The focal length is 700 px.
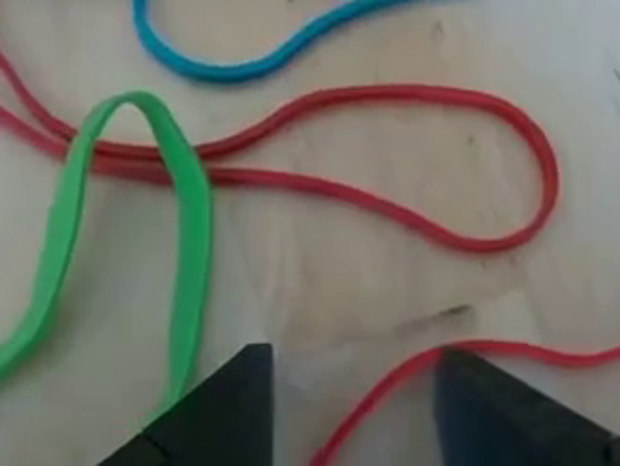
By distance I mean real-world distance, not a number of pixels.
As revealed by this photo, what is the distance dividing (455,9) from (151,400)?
0.085 meters

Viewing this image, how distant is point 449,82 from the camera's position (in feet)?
0.400

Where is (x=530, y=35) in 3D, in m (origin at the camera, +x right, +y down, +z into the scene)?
(0.039, -0.035, 0.126)

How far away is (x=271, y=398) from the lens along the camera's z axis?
9.5 cm

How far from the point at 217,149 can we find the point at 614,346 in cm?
7.1

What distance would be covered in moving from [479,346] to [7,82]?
0.289ft

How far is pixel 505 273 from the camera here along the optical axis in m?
0.113

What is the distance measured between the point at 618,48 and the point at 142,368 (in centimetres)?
10.0

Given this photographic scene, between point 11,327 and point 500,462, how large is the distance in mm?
72

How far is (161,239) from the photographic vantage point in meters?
0.109

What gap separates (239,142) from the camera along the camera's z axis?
0.114 m

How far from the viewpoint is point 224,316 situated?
107 mm

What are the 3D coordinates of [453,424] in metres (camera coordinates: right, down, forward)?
(0.019, 0.026, 0.094)

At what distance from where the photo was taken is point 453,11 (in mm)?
126

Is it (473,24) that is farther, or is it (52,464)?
(473,24)

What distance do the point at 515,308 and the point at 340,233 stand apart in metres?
0.030

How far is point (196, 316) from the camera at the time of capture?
0.344 ft

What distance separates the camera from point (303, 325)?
10.8 cm

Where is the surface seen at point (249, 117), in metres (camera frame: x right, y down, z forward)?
(-0.010, -0.019, 0.117)

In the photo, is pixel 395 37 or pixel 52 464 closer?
pixel 52 464

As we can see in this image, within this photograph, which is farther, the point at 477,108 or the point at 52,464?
the point at 477,108
